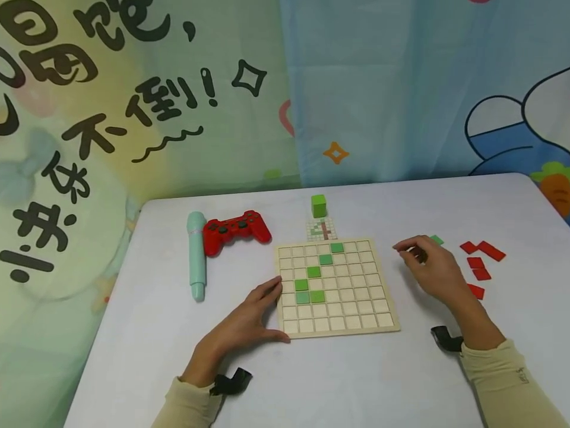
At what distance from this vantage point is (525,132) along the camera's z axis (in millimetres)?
648

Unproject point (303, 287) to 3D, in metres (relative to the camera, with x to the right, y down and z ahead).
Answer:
(0.037, 0.166, 0.595)

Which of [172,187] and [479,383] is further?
[172,187]

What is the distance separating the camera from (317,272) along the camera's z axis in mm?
618

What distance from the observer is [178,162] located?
0.735 m

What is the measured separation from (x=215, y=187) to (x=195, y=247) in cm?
25.0

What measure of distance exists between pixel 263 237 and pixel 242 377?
0.304 m

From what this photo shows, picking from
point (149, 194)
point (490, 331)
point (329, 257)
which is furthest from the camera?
point (149, 194)

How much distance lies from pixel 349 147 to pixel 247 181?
0.291 m

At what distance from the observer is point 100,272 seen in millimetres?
601

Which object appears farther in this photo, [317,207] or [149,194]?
[149,194]

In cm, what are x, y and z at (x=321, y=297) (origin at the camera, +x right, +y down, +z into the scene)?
(7.2, 18.2, 58.1)

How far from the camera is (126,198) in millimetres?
706

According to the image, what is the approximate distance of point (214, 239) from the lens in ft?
2.115

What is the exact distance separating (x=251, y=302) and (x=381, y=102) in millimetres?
502

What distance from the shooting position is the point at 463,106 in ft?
2.069

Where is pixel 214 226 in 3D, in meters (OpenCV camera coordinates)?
(-0.162, 0.031, 0.666)

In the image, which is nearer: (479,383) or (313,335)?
(479,383)

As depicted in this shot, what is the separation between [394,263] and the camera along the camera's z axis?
610 millimetres

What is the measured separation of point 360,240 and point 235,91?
0.434 m

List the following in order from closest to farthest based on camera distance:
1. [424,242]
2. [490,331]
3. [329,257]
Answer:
[490,331] → [424,242] → [329,257]

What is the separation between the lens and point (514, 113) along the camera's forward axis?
626mm

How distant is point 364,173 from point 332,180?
0.084 metres
